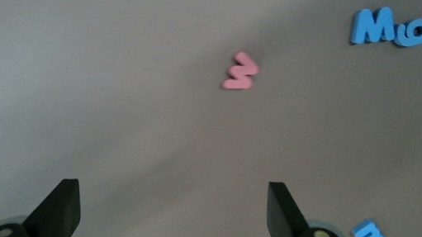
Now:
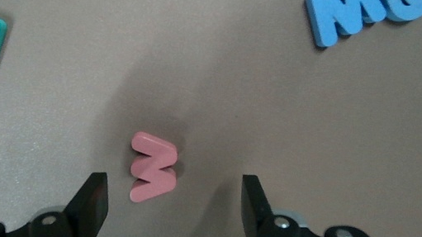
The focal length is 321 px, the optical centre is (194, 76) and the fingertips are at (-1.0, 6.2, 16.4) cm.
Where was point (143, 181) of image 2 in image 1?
[233, 78]
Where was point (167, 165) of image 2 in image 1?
[250, 74]
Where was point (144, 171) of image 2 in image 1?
[236, 73]
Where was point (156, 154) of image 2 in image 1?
[246, 66]
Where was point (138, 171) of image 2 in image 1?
[232, 72]
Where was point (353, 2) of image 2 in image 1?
[379, 24]
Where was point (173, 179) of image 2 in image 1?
[250, 83]
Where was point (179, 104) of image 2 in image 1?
[268, 45]
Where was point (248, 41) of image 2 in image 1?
[316, 24]
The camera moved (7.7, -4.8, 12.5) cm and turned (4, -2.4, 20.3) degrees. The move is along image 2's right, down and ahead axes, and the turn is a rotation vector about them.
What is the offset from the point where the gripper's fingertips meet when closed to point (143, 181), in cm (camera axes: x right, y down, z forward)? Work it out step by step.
In image 1: (233, 78)
Lens distortion: small
Corrected for the turn = (233, 78) rotated by (-4, 2.4, -20.3) degrees = (249, 84)
Disparity in x = 249 − 143 = 106 px
Pixels from centre = 249 − 194 = 55 px
Depth = (focal length × move right − pixels from centre × move ahead) ÷ disparity = (321 × 7.7 − 55 × 12.5) ÷ 106 = (2471.7 − 687.5) ÷ 106 = 1784.2 ÷ 106 = 16.8 cm
Right of the camera = (x − centre x) × depth ÷ focal length = (143 − 194) × 16.8 ÷ 321 = -2.7 cm
Down from the camera = (y − centre y) × depth ÷ focal length = (181 − 76) × 16.8 ÷ 321 = 5.5 cm
From the fingertips = (right, down, depth) − fingertips = (-2.7, 5.5, 16.8) − (-1.0, 6.2, 16.4) = (-1.7, -0.7, 0.4) cm
If I closed now, would that point be between the fingertips? yes
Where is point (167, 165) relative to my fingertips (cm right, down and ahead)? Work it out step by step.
In image 1: (250, 74)
Lens distortion: small
Corrected for the turn = (250, 74) rotated by (-4, 2.4, -20.3) degrees = (263, 74)
Disparity in x = 263 − 167 = 96 px
Pixels from centre = 263 − 194 = 69 px
Depth = (focal length × move right − pixels from centre × move ahead) ÷ disparity = (321 × 7.7 − 69 × 12.5) ÷ 96 = (2471.7 − 862.5) ÷ 96 = 1609.2 ÷ 96 = 16.8 cm
Right of the camera = (x − centre x) × depth ÷ focal length = (167 − 194) × 16.8 ÷ 321 = -1.4 cm
Down from the camera = (y − centre y) × depth ÷ focal length = (165 − 76) × 16.8 ÷ 321 = 4.7 cm
From the fingertips = (right, down, depth) − fingertips = (-1.4, 4.7, 16.8) − (-1.0, 6.2, 16.4) = (-0.4, -1.5, 0.4) cm
If I closed now, would that point be between the fingertips? maybe
